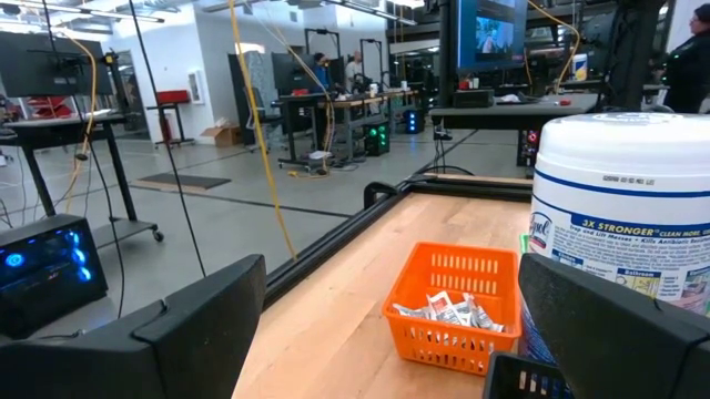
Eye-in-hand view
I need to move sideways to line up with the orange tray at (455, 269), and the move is 9.9 cm right.
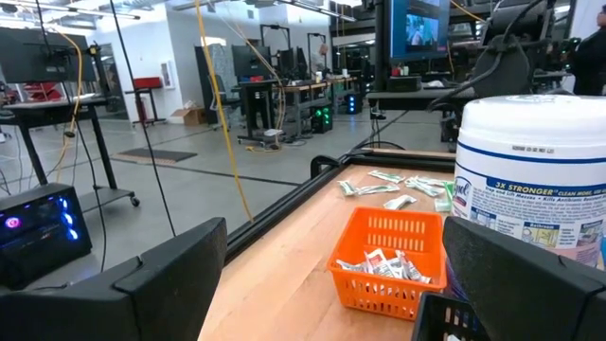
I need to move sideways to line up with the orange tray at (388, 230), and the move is 9.8 cm right.
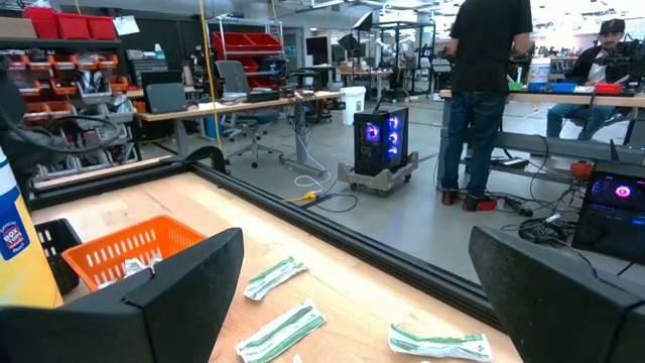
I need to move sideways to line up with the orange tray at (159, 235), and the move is 21.5 cm left.
